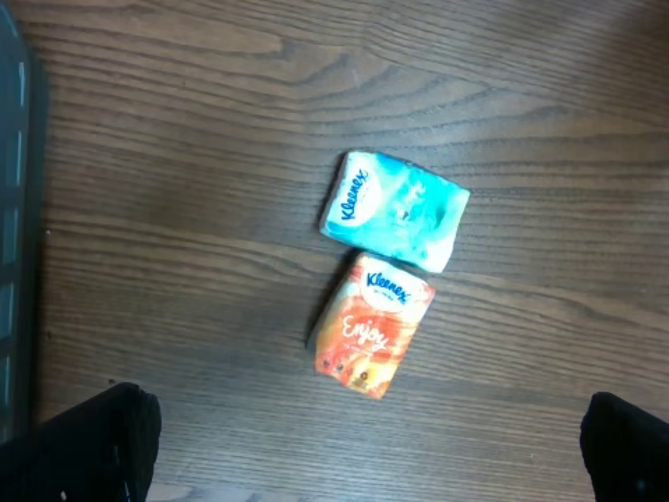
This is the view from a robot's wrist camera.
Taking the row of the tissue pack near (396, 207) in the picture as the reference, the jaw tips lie below it.
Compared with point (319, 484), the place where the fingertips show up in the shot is higher.
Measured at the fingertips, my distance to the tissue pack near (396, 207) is 17 centimetres.
